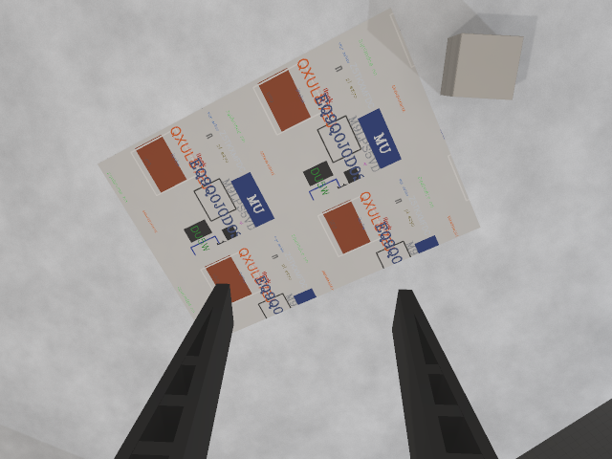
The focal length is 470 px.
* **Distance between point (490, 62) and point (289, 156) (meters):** 0.181
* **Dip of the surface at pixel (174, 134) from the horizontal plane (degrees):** 0
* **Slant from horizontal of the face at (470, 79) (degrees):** 0
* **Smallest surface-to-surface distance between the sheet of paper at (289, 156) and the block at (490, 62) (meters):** 0.010
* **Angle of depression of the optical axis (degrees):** 72
